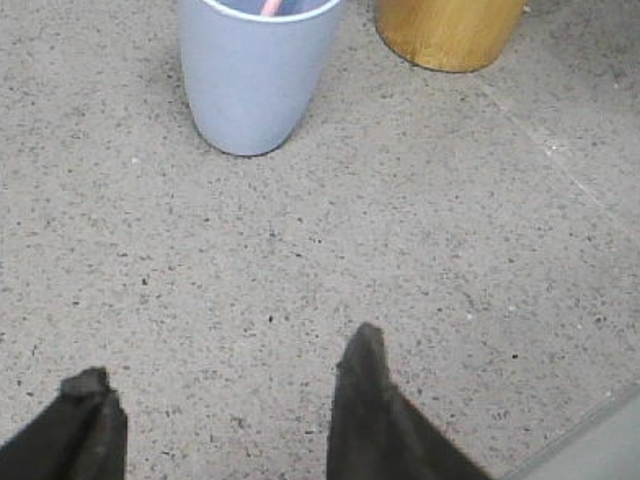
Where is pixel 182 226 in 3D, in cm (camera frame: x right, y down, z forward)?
(-6.9, -0.7, 39.3)

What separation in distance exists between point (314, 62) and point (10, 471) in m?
0.307

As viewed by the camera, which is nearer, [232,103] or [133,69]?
[232,103]

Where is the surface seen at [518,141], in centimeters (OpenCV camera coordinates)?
(11.0, -5.5, 46.3)

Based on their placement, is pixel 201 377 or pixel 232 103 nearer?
pixel 201 377

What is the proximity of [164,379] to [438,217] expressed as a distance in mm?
167

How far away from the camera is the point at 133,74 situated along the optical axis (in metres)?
0.444

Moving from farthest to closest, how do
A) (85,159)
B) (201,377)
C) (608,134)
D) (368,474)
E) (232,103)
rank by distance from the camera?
1. (608,134)
2. (85,159)
3. (232,103)
4. (201,377)
5. (368,474)

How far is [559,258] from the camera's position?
422mm

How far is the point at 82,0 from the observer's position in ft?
1.542

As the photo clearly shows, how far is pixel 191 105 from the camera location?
407 millimetres

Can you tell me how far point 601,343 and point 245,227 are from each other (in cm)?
17.9

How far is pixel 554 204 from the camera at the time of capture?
441 mm

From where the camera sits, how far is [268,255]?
392mm

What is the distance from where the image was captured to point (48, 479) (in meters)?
0.083

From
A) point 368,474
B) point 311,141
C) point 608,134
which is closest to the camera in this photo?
point 368,474

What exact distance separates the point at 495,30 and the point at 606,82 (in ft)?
0.279

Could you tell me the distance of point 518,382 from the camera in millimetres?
378

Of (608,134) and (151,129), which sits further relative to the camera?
(608,134)

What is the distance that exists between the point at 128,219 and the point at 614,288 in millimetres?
245

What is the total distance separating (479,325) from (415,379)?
4.5 cm

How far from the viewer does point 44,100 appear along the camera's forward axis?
423 mm

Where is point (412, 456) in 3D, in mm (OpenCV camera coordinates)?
(11, 25, 95)
